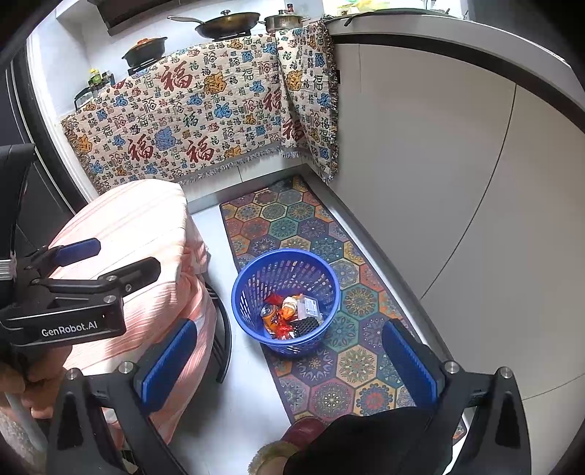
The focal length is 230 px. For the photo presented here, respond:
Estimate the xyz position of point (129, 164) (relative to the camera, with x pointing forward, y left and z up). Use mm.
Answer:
(737, 688, 387)

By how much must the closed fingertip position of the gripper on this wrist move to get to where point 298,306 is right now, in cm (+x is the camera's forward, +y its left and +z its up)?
(54.6, -2.9, -12.2)

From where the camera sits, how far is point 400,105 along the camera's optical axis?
40.2 centimetres

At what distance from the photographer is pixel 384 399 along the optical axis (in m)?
0.523

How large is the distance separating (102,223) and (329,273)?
2.042 ft

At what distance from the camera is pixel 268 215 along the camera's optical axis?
104.9cm

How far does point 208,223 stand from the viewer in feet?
3.457

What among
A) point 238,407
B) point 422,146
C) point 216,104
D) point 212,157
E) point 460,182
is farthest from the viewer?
point 212,157

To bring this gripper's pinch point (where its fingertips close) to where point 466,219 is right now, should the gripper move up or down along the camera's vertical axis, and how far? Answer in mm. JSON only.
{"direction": "up", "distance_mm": 111}

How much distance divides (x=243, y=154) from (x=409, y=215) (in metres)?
0.767

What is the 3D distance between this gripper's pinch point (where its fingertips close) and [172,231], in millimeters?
352

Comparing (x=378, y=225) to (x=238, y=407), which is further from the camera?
(x=378, y=225)

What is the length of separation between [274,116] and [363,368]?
1043 mm

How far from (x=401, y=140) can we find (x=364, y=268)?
489mm

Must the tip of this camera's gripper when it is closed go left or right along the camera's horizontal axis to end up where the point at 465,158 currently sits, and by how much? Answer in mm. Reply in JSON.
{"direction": "right", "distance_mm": 340}

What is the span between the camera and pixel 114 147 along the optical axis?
64.8cm

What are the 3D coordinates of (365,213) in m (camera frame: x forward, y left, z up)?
(0.776, -0.275, 0.147)

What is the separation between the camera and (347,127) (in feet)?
2.121

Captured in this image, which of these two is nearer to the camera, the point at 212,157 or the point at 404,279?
the point at 404,279

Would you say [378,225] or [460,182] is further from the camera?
[378,225]

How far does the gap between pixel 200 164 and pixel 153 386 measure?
102.3 cm

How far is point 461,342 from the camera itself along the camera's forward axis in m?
0.468

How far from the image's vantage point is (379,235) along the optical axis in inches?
29.15

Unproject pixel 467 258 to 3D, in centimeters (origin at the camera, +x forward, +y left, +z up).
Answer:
(39.6, -40.8, -1.0)

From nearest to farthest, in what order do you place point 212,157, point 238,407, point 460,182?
point 460,182
point 238,407
point 212,157

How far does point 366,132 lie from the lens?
0.574 m

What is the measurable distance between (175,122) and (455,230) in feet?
3.293
